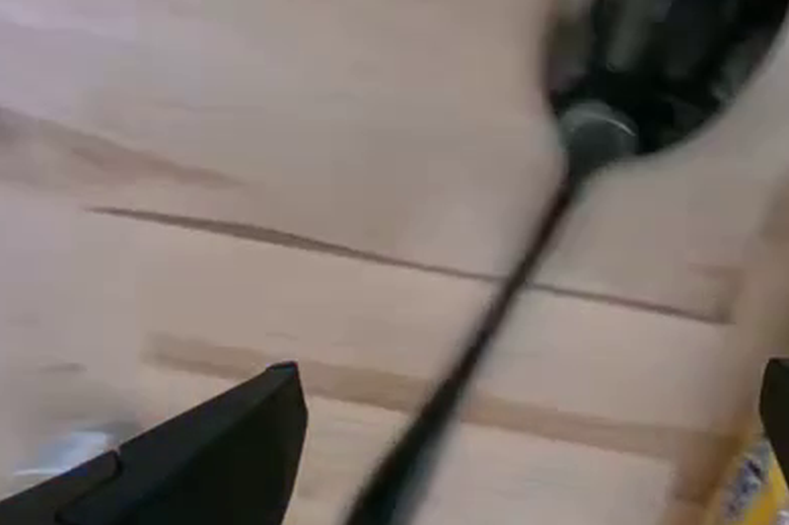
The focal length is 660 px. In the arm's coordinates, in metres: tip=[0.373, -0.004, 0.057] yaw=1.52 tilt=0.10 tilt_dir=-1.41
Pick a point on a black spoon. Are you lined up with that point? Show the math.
Black spoon: at (542, 230)
Spot straight below the gripper: (555, 265)
Error right in the picture ≈ -0.003 m
Error up in the picture ≈ 0.009 m
Picture right, in the arm's axes = (cos(yaw), sin(yaw)) = (cos(1.52), sin(1.52)) = (0.051, 0.999)
Picture up, in the arm's axes = (-sin(yaw), cos(yaw)) = (-0.999, 0.051)
Move = error right × picture right + error up × picture up = -0.003 × (0.051, 0.999) + 0.009 × (-0.999, 0.051) = (-0.009, -0.003) m
New position = tip + move = (0.373, -0.004) + (-0.009, -0.003) = (0.364, -0.007) m
Distance to move = √((-0.009)² + (-0.003)²) = 0.009 m
Lined up (within 0.02 m)? 0.009 < 0.02, so yes
